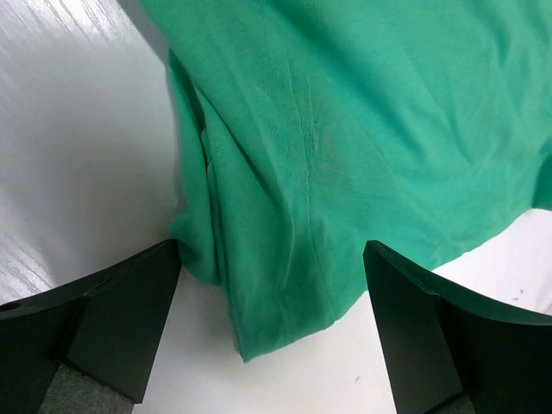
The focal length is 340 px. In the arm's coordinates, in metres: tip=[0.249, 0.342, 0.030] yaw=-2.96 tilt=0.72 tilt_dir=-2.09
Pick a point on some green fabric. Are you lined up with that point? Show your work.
Green fabric: pixel (348, 122)
Where the gripper would land if lowered straight down: (260, 239)
Gap right in the image ≈ 0.048 m
Gap up in the image ≈ 0.050 m
Image right, in the arm's axes = (cos(yaw), sin(yaw)) = (cos(-2.96), sin(-2.96)) = (-0.984, -0.181)
Image up, in the arm's axes = (-sin(yaw), cos(yaw)) = (0.181, -0.984)
Move = gap right × image right + gap up × image up = 0.048 × (-0.984, -0.181) + 0.050 × (0.181, -0.984) = (-0.038, -0.058) m
Target = tip + move = (0.249, 0.342) + (-0.038, -0.058) = (0.211, 0.284) m
Length of the move = √((-0.038)² + (-0.058)²) = 0.069 m
Lined up (within 0.02 m)? 0.069 ≥ 0.02, so no
